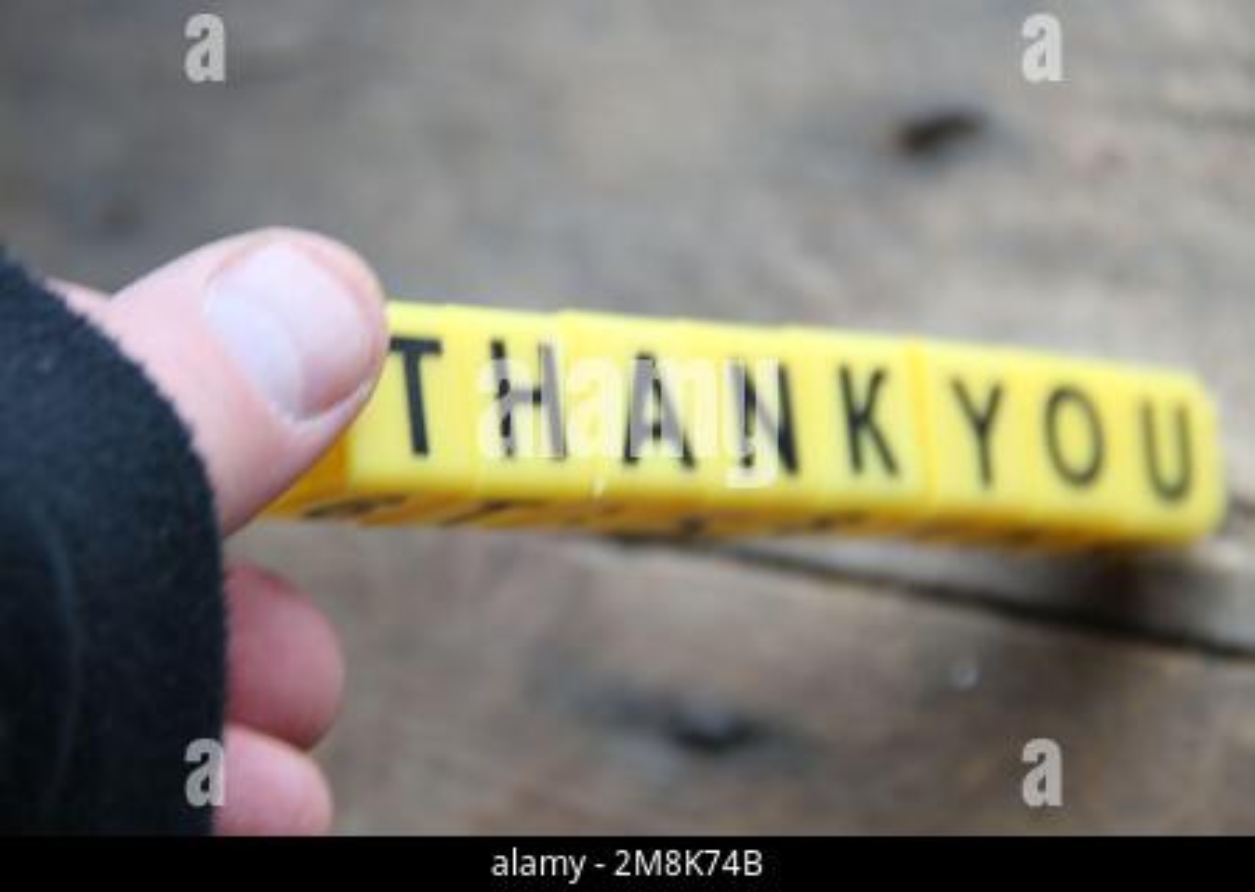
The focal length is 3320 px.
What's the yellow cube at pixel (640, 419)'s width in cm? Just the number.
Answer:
1.1
